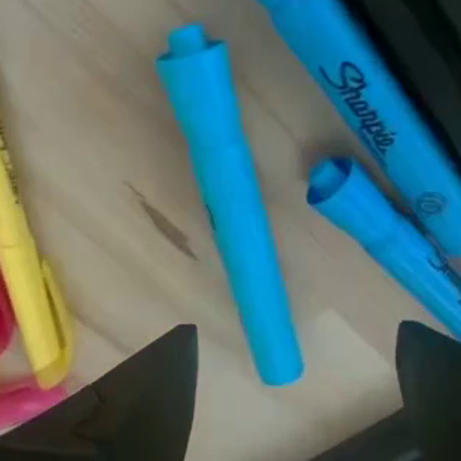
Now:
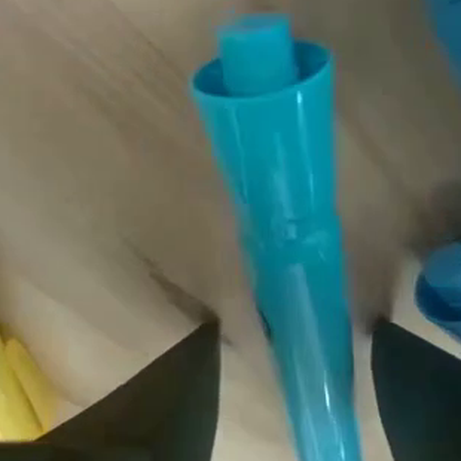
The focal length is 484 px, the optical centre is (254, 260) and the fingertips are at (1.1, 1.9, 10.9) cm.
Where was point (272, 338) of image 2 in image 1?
[214, 224]
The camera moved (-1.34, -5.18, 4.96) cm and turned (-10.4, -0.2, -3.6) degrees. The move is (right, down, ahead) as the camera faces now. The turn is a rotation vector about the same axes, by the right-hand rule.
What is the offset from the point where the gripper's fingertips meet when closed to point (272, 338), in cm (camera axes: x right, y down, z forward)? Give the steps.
In image 1: (214, 224)
Lens distortion: small
Without the rotation = (214, 224) rotated by (10.4, 0.2, 3.6) degrees = (220, 131)
Parallax in y = 131 - 338 = -207 px
Pixels from centre = 131 - 260 = -129 px
Depth = (focal length × move down - pixels from centre × move ahead) / parallax = (484 × (-5.18) - (-129) × 4.96) / (-207) = (-2507.12 - (-639.84)) / (-207) = -1867.28 / (-207) = 9.0 cm
Right of the camera = (x - centre x) × depth / focal length = (272 - 254) × 9.0 / 484 = 0.3 cm
Down from the camera = (y - centre y) × depth / focal length = (338 - 260) × 9.0 / 484 = 1.5 cm
Offset = (right, down, depth) - fingertips = (0.3, 1.5, 9.0) - (1.1, 1.9, 10.9) = (-0.8, -0.4, -1.9) cm
Between the fingers? maybe
